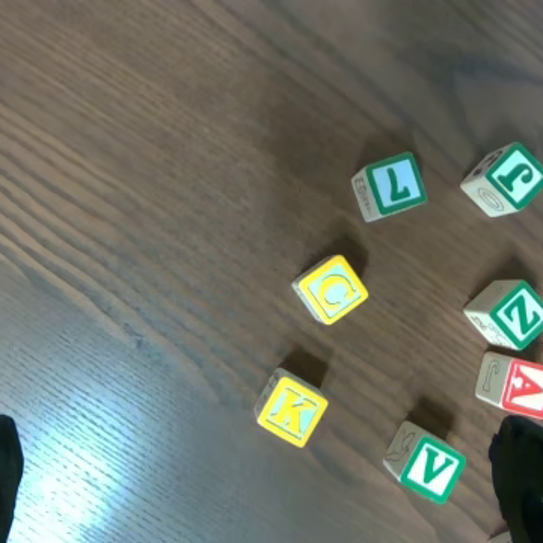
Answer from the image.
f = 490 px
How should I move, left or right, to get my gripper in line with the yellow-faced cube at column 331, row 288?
Hmm, right.
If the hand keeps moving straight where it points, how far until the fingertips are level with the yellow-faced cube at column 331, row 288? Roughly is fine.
Roughly 7 in ahead of the tips.
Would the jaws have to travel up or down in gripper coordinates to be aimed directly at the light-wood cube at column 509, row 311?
It's down in the gripper's frame.
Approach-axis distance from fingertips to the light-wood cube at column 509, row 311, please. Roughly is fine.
Around 7 in to go.
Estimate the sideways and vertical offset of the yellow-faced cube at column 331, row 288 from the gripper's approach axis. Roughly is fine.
Go 2 in right and 2 in down.
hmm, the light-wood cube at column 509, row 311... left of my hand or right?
Should be right.
